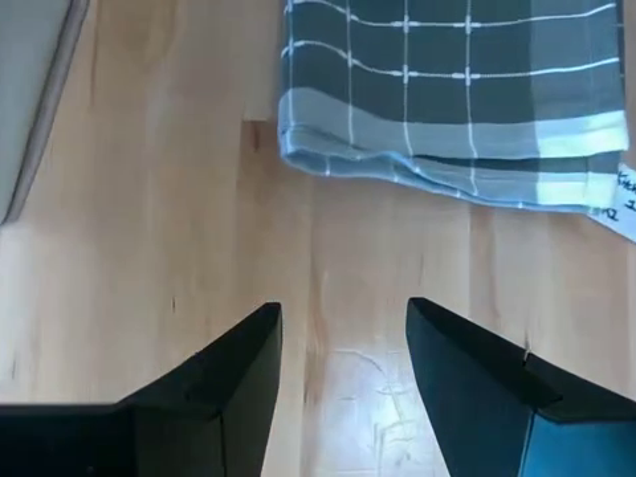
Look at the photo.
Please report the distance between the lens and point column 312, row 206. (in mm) about 239 millimetres
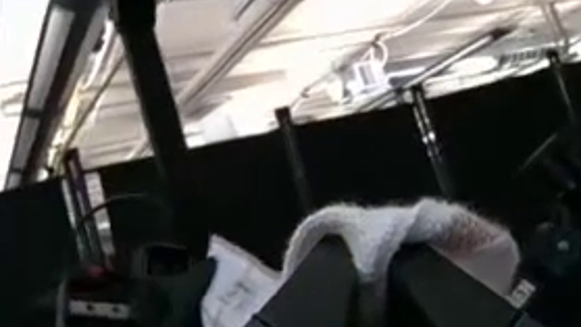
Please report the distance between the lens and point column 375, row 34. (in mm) about 4295 millimetres
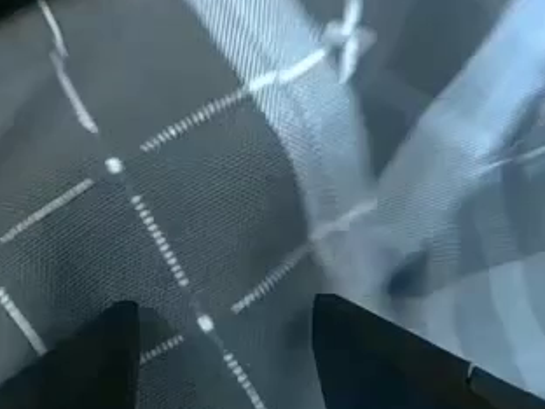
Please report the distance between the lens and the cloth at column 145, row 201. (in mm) about 111 millimetres
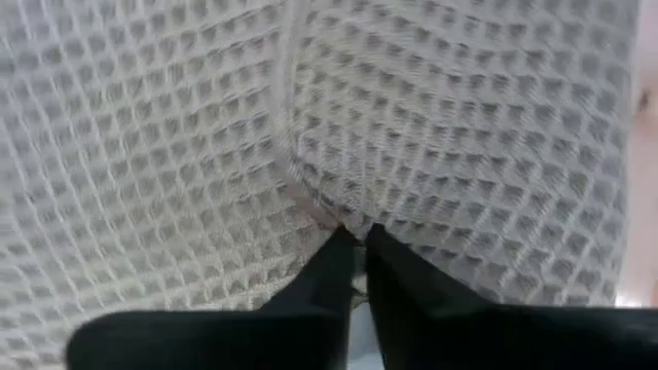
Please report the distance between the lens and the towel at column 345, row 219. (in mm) about 105 millimetres
